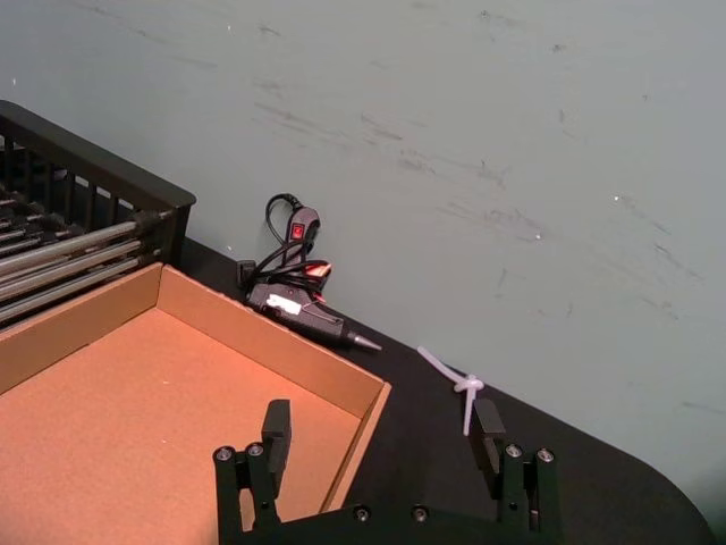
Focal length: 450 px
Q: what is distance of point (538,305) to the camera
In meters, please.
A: Estimated at 0.382 meters.
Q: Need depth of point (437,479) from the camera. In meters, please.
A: Point (437,479) sits about 0.309 meters away.
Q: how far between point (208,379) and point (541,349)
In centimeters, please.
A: My estimate is 28.0 centimeters.
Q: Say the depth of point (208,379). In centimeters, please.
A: It's roughly 31.3 centimeters from the lens.
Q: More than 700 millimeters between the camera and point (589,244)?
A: nope
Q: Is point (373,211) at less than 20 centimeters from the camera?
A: nope
